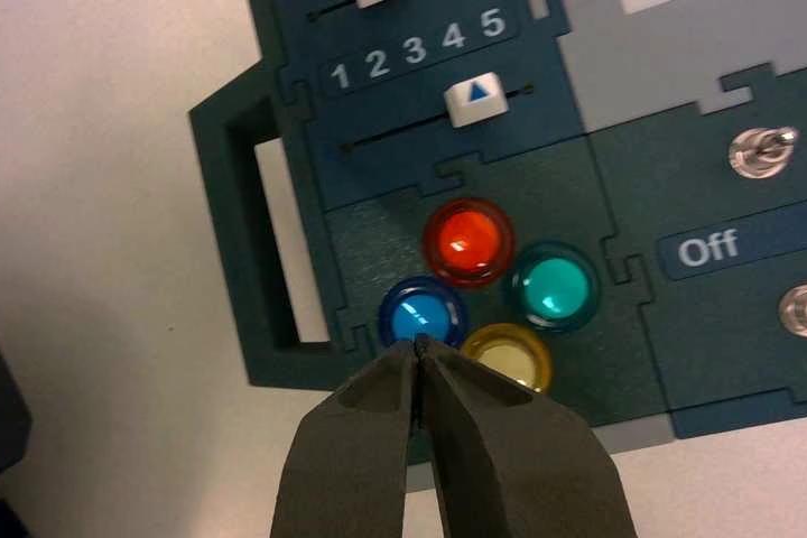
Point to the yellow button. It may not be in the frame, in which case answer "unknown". [509, 356]
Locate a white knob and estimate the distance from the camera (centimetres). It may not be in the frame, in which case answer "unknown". [476, 98], 15.9 centimetres
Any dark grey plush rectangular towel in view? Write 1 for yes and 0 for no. 0
